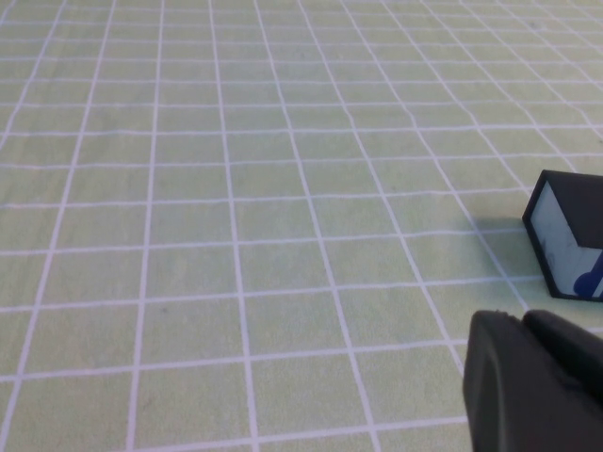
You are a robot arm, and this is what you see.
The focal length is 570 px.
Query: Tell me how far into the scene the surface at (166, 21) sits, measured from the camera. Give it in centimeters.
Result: 56.0 centimeters
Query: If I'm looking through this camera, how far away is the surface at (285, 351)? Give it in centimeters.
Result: 26.4 centimeters
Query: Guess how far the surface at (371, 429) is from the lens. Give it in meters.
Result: 0.236 meters
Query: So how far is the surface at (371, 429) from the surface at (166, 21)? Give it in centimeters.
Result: 46.3 centimeters
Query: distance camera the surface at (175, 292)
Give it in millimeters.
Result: 287 millimeters
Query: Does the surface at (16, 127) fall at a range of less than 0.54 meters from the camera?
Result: yep
